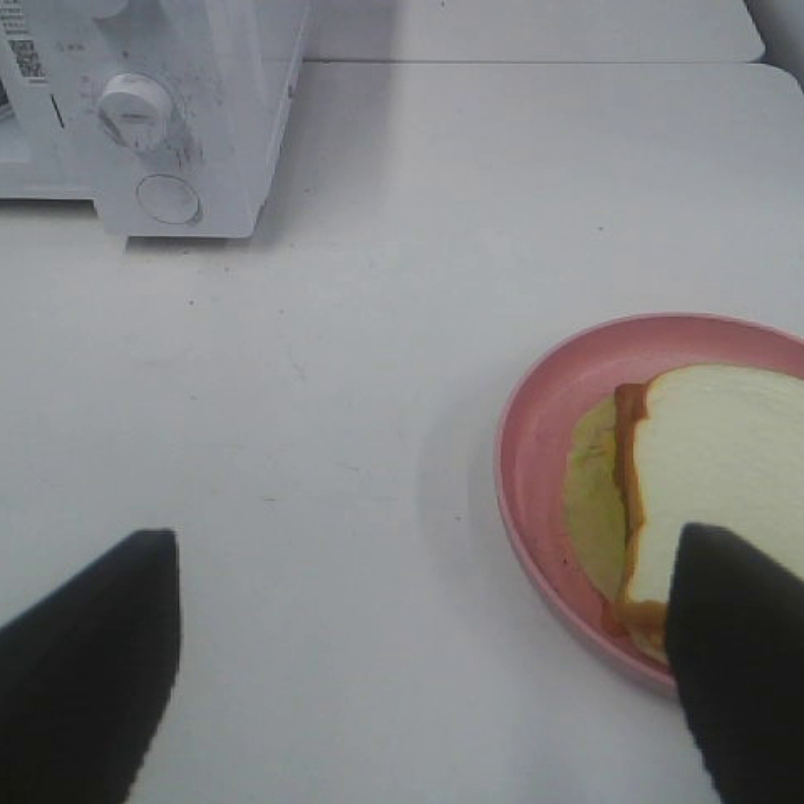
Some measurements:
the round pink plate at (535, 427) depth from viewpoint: 42.2cm
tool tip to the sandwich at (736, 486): 27.3cm
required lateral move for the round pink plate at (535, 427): right
